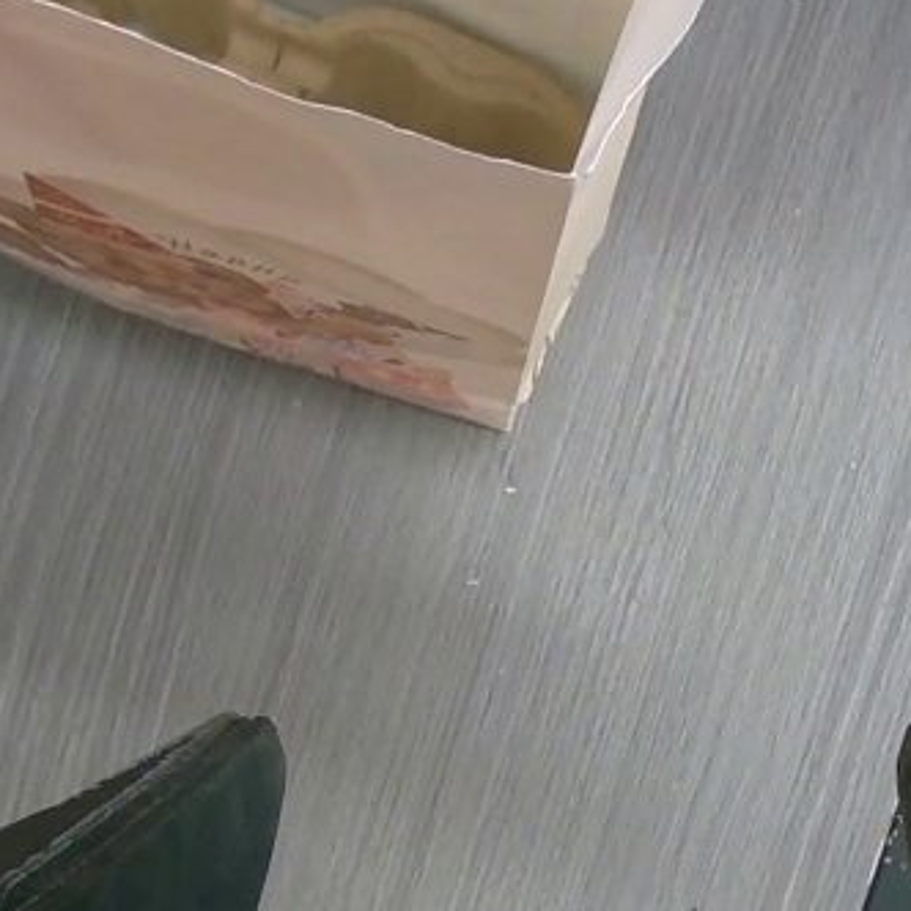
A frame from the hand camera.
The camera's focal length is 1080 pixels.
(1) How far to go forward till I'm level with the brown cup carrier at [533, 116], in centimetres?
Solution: Roughly 28.2 centimetres ahead of the tips.
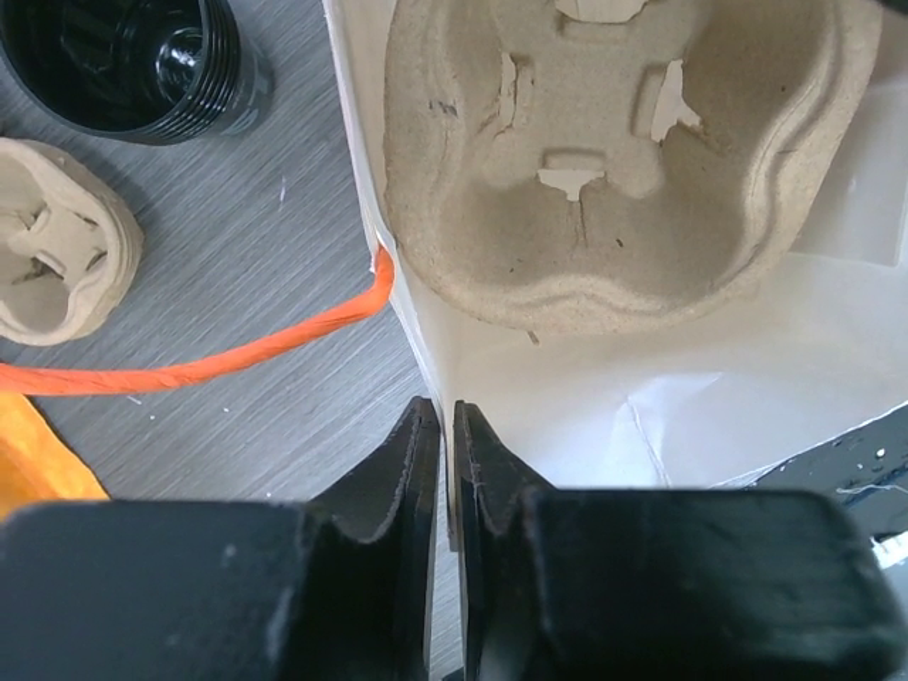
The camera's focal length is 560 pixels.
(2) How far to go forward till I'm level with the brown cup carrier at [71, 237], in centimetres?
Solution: Roughly 19.9 centimetres ahead of the tips.
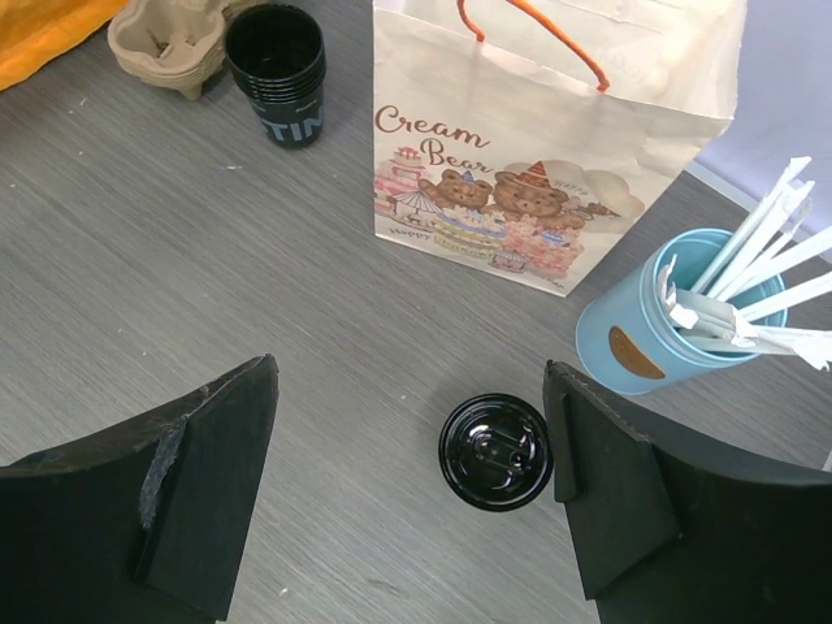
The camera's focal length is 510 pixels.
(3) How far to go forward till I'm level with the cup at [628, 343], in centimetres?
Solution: Roughly 16.7 centimetres ahead of the tips.
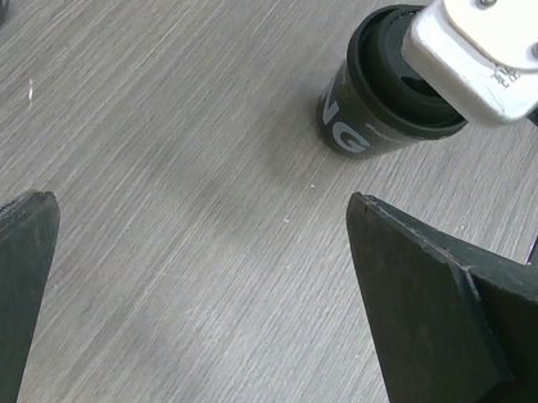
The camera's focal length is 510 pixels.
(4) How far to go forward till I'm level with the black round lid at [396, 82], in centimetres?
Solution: Roughly 12.7 centimetres ahead of the tips.
